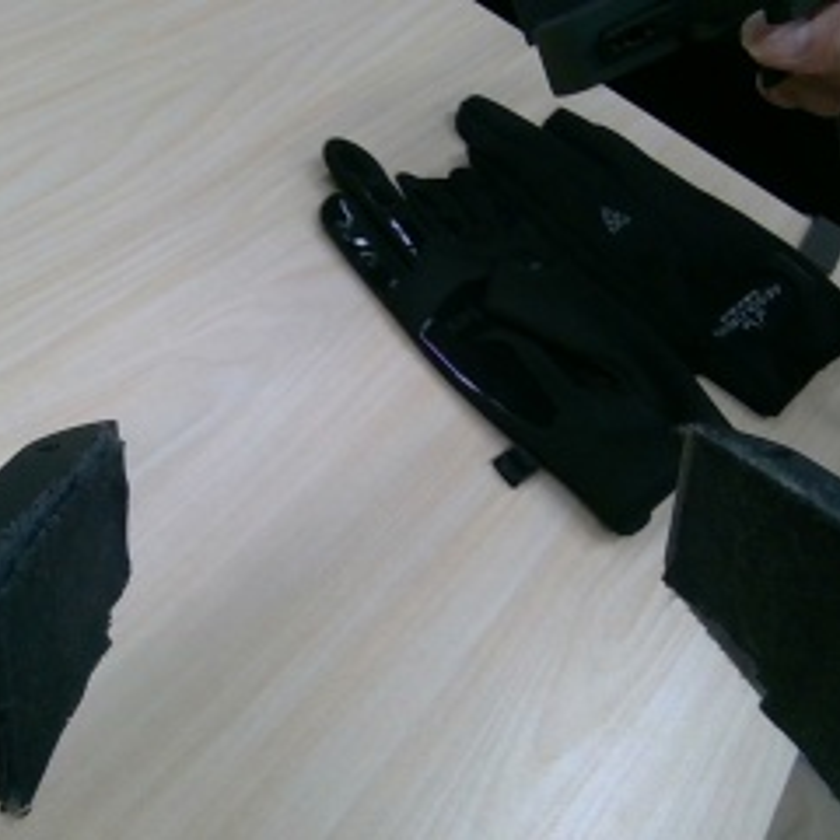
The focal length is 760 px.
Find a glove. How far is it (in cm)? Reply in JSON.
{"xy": [733, 295], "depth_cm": 35.5}
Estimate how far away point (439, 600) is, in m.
0.26
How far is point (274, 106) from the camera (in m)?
0.38
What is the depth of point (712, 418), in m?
0.30
